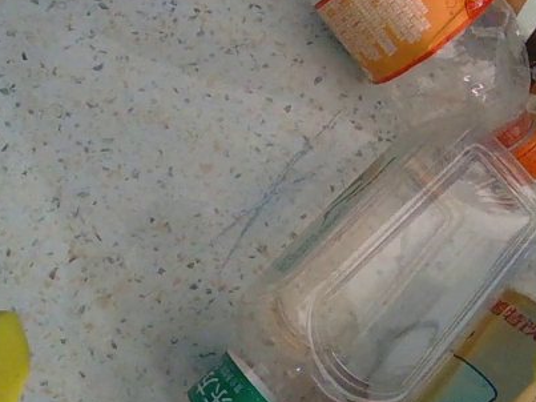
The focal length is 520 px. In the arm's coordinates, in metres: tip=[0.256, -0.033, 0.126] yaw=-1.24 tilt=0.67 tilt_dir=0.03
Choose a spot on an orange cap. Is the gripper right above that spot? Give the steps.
Orange cap: pixel (526, 137)
Spot straight below the gripper: (213, 284)
Error right in the picture ≈ 0.121 m
Error up in the picture ≈ 0.059 m
Picture right, in the arm's axes = (cos(yaw), sin(yaw)) = (cos(-1.24), sin(-1.24)) = (0.325, -0.946)
Picture up, in the arm's axes = (-sin(yaw), cos(yaw)) = (0.946, 0.325)
Move = error right × picture right + error up × picture up = 0.121 × (0.325, -0.946) + 0.059 × (0.946, 0.325) = (0.095, -0.095) m
Goal = tip + move = (0.256, -0.033) + (0.095, -0.095) = (0.351, -0.128) m
Length of the move = √(0.095² + (-0.095)²) = 0.134 m
Lined up (within 0.02 m)? 0.134 ≥ 0.02, so no
